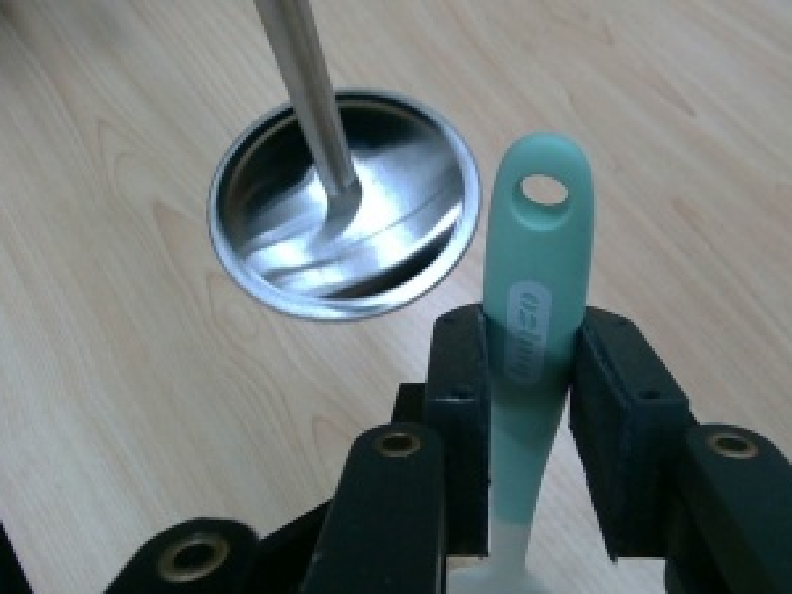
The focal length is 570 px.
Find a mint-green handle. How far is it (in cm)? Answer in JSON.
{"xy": [539, 233], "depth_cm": 8.8}
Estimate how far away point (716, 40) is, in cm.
36.0
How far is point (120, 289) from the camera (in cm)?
29.1
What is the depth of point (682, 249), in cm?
30.5
